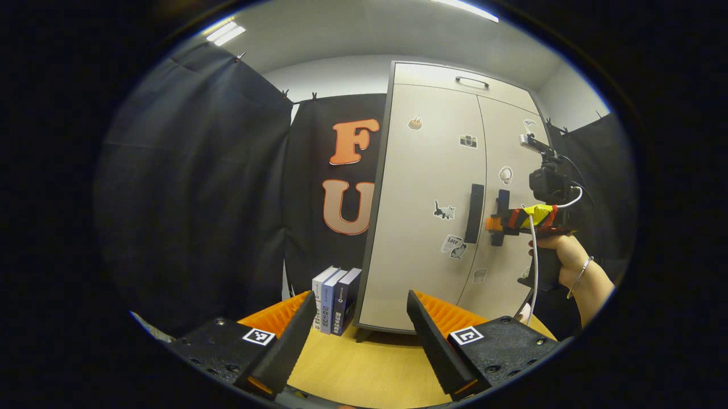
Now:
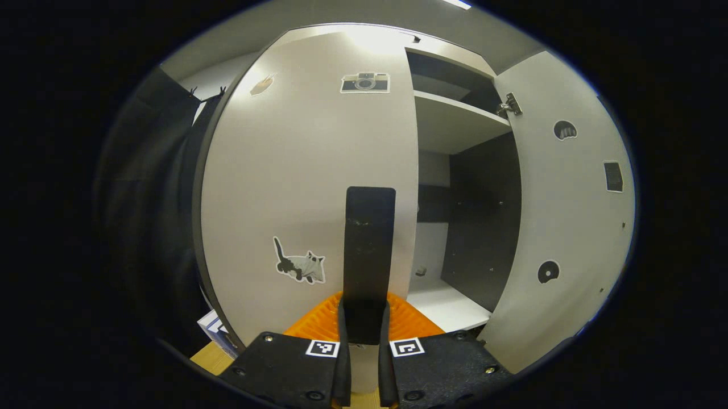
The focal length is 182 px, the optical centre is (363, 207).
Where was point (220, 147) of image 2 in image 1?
[397, 154]
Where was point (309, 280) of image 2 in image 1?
[446, 220]
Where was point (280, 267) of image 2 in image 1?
[433, 214]
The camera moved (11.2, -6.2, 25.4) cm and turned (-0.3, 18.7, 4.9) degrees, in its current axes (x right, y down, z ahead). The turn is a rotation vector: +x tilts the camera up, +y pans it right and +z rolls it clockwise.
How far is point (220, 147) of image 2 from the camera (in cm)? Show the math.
Same point in image 1: (397, 154)
Lens distortion: too large to triangulate
Depth by eye ≈ 16.4 cm
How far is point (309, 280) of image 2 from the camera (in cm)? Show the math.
Same point in image 1: (446, 220)
Lens distortion: too large to triangulate
Depth by eye ≈ 16.2 cm
